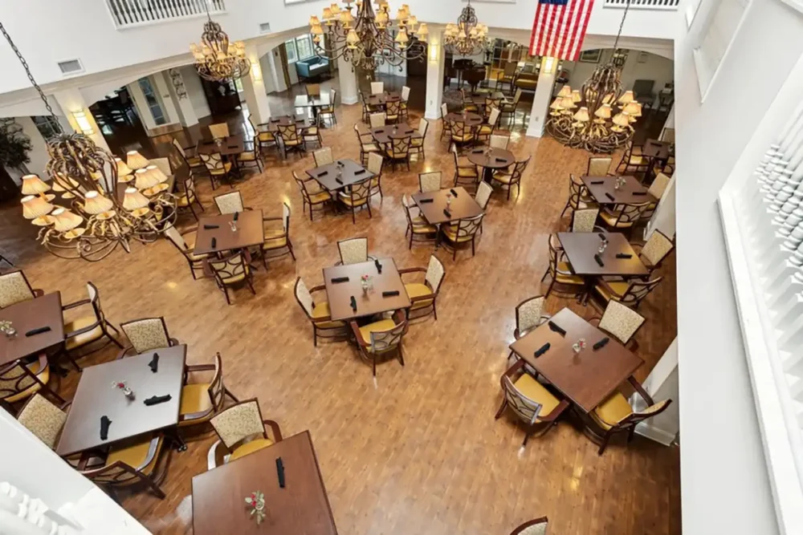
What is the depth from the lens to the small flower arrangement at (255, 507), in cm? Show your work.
Edge pixels: (252, 492), (262, 521)
Actual span across the line of sight ≈ 27.3 cm
Span in pixels = sqrt((262 - 252)^2 + (521 - 492)^2) = 31 px
Focal length ≈ 380 px
Depth = focal length * actual span / span in pixels = 380 * 27.3 / 31 = 334.6 cm
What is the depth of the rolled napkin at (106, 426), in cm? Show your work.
Edge pixels: (106, 415), (104, 440)
Actual span across the line of sight ≈ 25.5 cm
Span in pixels = sqrt((106 - 104)^2 + (440 - 415)^2) = 25 px
Depth = focal length * actual span / span in pixels = 380 * 25.5 / 25 = 387.6 cm
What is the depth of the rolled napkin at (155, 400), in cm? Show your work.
Edge pixels: (143, 403), (171, 396)
Actual span across the line of sight ≈ 31.3 cm
Span in pixels = sqrt((171 - 143)^2 + (403 - 396)^2) = 29 px
Depth = focal length * actual span / span in pixels = 380 * 31.3 / 29 = 410.1 cm
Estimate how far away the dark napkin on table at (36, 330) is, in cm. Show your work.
Edge pixels: (25, 334), (51, 328)
Actual span across the line of sight ≈ 34.3 cm
Span in pixels = sqrt((51 - 25)^2 + (334 - 328)^2) = 27 px
Depth = focal length * actual span / span in pixels = 380 * 34.3 / 27 = 482.7 cm
